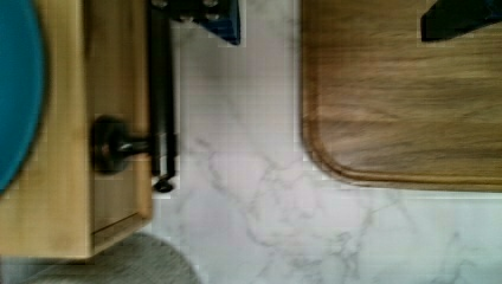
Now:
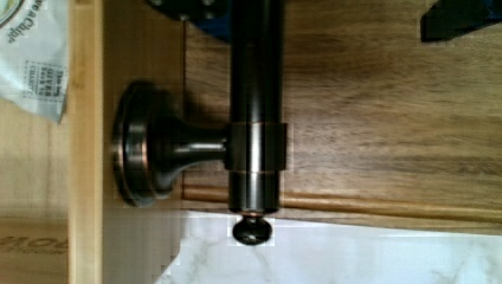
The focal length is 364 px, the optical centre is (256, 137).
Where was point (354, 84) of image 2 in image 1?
[468, 106]
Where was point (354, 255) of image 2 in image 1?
[467, 213]
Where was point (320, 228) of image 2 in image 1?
[445, 198]
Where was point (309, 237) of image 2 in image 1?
[438, 203]
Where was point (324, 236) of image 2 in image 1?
[448, 202]
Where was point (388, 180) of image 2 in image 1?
[491, 163]
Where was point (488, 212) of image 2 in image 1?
out of view
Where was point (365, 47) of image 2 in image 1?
[473, 84]
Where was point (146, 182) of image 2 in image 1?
moved
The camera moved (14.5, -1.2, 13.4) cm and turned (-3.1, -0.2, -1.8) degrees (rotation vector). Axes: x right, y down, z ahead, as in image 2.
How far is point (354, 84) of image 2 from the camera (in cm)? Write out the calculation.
In image 1: (468, 106)
Lens distortion: small
Corrected for the turn = (468, 106) rotated by (3.1, 0.2, 1.8) degrees = (472, 93)
Parallax in x = 472 - 354 = 118 px
Pixels from centre = 472 - 256 = 216 px
Depth = (focal length × move right - pixels from centre × move ahead) / parallax = (364 × 14.5 - 216 × 13.4) / 118 = (5278 - 2894.4) / 118 = 2383.6 / 118 = 20.2 cm
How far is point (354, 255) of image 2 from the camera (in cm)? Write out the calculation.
In image 1: (467, 213)
Lens distortion: small
Corrected for the turn = (467, 213) rotated by (3.1, 0.2, 1.8) degrees = (464, 199)
Parallax in x = 464 - 354 = 110 px
Pixels from centre = 464 - 256 = 208 px
Depth = (focal length × move right - pixels from centre × move ahead) / parallax = (364 × 14.5 - 208 × 13.4) / 110 = (5278 - 2787.2) / 110 = 2490.8 / 110 = 22.6 cm
